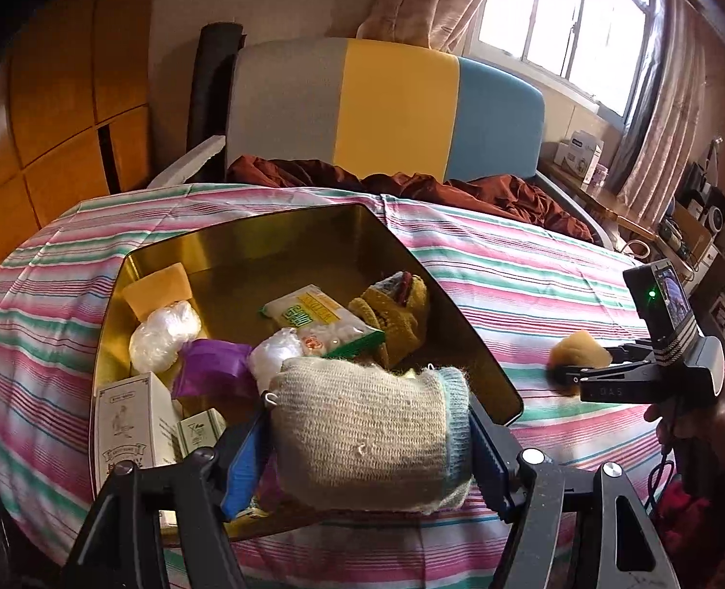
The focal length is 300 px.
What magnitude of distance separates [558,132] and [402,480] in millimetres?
1658

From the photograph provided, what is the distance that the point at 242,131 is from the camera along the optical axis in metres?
0.829

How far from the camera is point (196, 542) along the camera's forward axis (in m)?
0.037

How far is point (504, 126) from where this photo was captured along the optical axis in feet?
2.775

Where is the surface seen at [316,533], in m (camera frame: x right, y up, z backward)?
(-0.029, -0.145, -0.136)

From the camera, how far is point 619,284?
0.433 metres

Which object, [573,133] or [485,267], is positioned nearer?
[485,267]

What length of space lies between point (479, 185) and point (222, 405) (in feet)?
2.251

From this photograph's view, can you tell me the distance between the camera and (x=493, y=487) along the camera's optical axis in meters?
0.065

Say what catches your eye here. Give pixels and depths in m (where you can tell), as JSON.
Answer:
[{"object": "blown-out window", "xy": [569, 27]}, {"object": "glossy gold metal-looking tin", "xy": [282, 239], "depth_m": 0.323}]

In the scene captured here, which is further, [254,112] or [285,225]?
[254,112]

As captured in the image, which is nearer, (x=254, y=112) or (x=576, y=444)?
(x=576, y=444)

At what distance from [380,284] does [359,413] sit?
0.165 metres

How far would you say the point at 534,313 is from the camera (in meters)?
0.318

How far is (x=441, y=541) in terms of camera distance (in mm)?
136

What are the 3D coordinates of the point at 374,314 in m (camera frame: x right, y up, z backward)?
(0.009, -0.015, -0.227)

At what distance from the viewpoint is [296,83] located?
0.761m

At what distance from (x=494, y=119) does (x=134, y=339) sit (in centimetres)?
111.9
